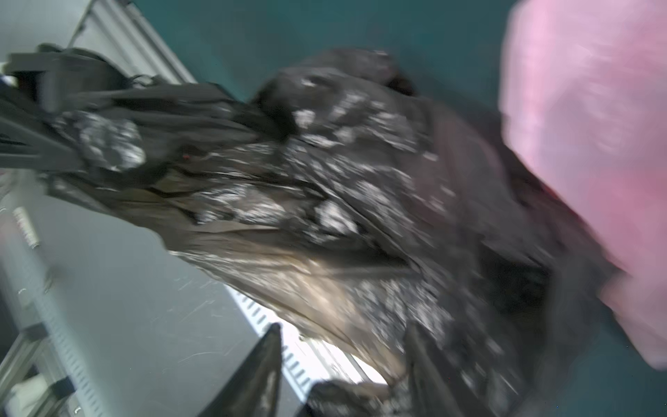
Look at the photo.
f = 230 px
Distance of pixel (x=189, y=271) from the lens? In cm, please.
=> Close to 34.5 centimetres.
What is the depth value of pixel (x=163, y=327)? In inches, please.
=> Roughly 14.2 inches.
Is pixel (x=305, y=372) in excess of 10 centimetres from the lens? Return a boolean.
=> true
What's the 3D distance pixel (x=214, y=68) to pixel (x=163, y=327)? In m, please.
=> 0.371 metres
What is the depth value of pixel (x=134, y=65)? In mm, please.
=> That's 375 millimetres.
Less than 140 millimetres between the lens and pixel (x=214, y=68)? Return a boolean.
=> false
